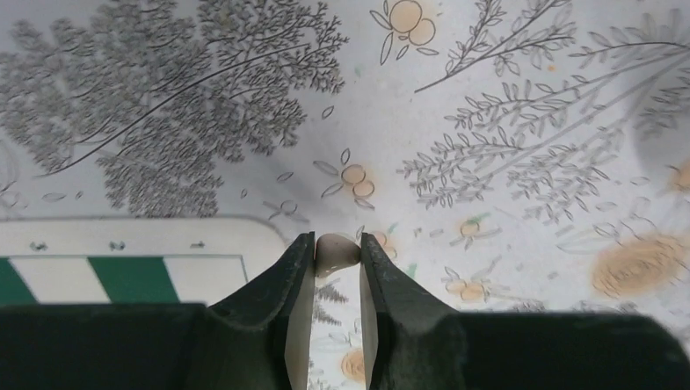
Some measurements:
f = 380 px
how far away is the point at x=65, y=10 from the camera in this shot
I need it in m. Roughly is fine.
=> 0.12m
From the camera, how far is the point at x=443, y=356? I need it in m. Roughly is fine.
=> 0.04m
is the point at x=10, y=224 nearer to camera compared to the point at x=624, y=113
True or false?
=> false
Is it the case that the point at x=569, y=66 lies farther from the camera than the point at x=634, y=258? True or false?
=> false
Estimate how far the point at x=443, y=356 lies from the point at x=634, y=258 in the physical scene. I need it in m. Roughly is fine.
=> 0.18m
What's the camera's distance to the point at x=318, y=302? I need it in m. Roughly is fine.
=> 0.20m
